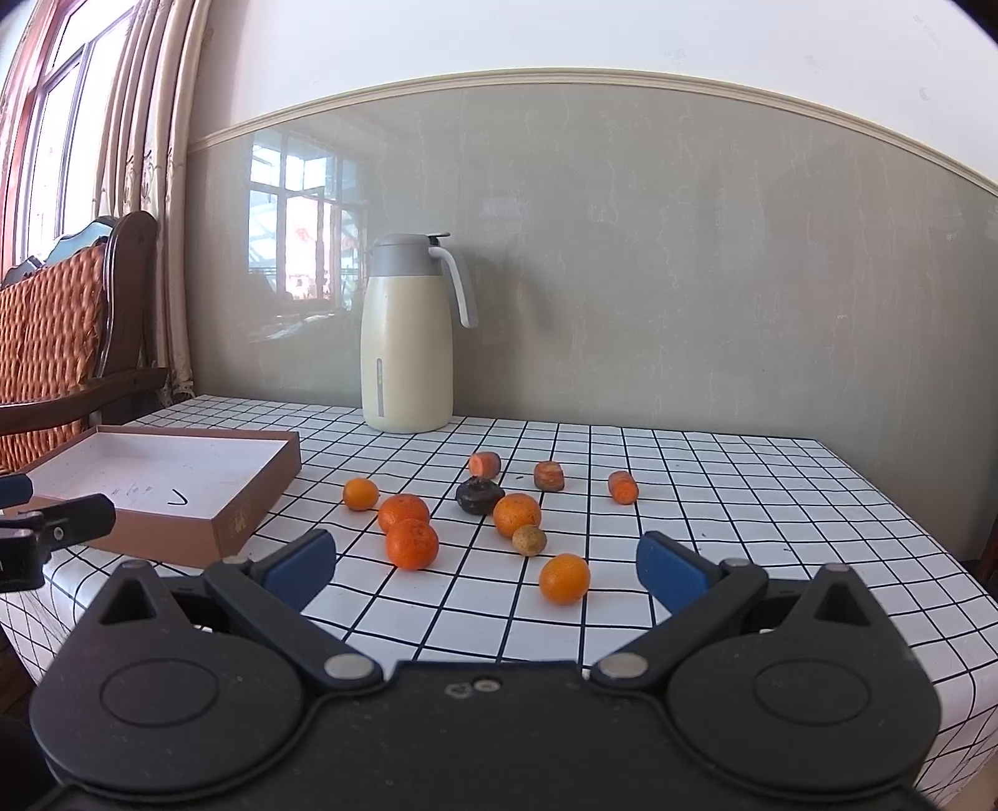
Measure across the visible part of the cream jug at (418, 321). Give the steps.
Real size ≈ 27.1 cm
Endpoints: (418, 234), (418, 432)
Size in pixels = 432 − 234 = 198 px
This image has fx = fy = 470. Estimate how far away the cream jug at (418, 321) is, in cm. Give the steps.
Distance from the camera = focal length × real size / size in pixels = 470 × 27.1 / 198 = 64.3 cm
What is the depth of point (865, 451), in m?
0.624
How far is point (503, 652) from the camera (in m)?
0.255
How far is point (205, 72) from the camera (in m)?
0.697
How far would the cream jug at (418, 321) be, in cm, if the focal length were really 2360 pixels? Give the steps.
Distance from the camera = focal length × real size / size in pixels = 2360 × 27.1 / 198 = 323.0 cm
